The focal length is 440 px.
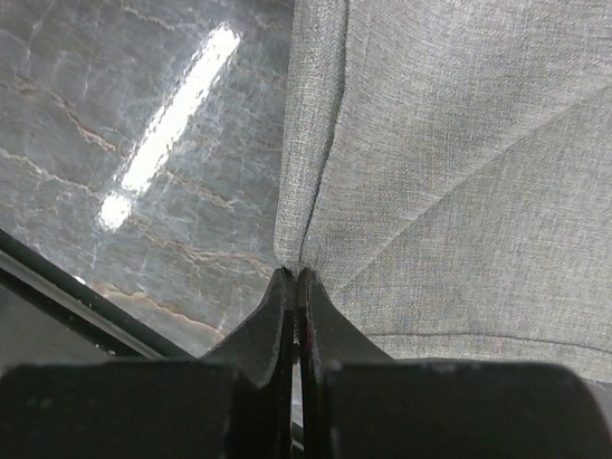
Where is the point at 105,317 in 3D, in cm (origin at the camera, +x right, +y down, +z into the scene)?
(-9.9, 4.4, 21.6)

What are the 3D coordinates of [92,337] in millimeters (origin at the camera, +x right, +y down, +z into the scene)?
(-107, 54, 218)

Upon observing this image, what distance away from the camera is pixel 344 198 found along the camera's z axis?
0.589ft

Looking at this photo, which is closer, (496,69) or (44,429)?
(44,429)

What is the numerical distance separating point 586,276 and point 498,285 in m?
0.041

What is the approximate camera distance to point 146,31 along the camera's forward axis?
0.590 feet

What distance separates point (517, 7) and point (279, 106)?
0.102 meters

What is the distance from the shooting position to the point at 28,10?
0.583ft

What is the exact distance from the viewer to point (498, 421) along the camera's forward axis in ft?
0.105

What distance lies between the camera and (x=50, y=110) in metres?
0.188

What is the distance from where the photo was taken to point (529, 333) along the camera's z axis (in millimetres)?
210

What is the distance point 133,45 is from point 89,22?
0.065 feet

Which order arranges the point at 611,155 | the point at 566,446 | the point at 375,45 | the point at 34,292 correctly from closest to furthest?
the point at 566,446
the point at 375,45
the point at 611,155
the point at 34,292

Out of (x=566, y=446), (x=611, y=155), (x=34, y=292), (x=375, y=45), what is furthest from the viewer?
(x=34, y=292)

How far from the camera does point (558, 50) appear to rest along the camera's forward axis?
17.2 cm

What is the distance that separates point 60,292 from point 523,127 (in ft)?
0.741

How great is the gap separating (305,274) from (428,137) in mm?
84

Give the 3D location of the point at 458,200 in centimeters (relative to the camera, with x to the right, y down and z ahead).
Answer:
(6.7, -1.3, 19.2)

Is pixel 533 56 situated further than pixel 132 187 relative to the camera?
No

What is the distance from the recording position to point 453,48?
0.566 ft

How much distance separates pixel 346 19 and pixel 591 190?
0.130m

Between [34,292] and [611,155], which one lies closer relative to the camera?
[611,155]

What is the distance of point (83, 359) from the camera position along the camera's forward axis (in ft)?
0.722
